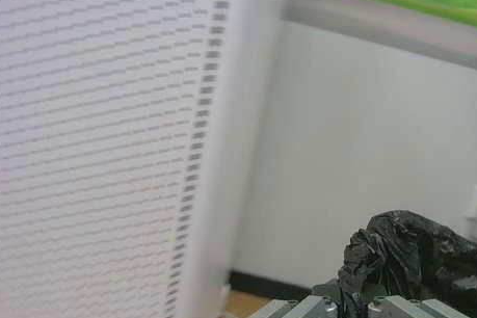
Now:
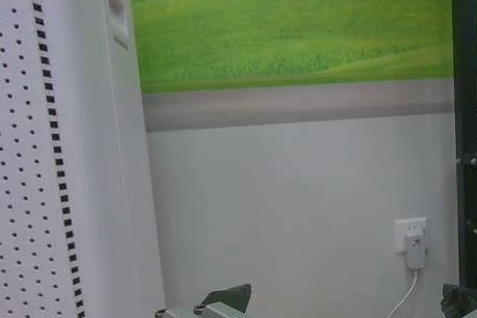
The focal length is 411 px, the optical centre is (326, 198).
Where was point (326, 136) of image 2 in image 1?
[443, 79]
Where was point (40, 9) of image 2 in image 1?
out of view
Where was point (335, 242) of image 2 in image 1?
[411, 186]
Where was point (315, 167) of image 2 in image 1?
[420, 106]
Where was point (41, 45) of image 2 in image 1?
out of view
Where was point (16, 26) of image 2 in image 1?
out of view
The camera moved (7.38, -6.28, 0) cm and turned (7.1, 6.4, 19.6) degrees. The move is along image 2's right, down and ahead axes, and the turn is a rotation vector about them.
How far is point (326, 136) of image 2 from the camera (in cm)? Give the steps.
In image 1: (443, 79)
Lens distortion: small
With the camera's turn undone = (443, 79) rotated by (-7.1, -6.4, -19.6) degrees = (357, 111)
Parallax in x = 357 − 326 = 31 px
Pixels from centre = 357 − 326 = 31 px
Depth = (focal length × move right − pixels from centre × move ahead) ÷ parallax = (411 × 7.38 − 31 × 0) ÷ 31 = (3033.18 − 0) ÷ 31 = 3033.18 ÷ 31 = 97.8 cm
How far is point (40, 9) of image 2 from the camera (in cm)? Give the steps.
In image 1: out of view, so can't triangulate
Depth ≈ 44.0 cm
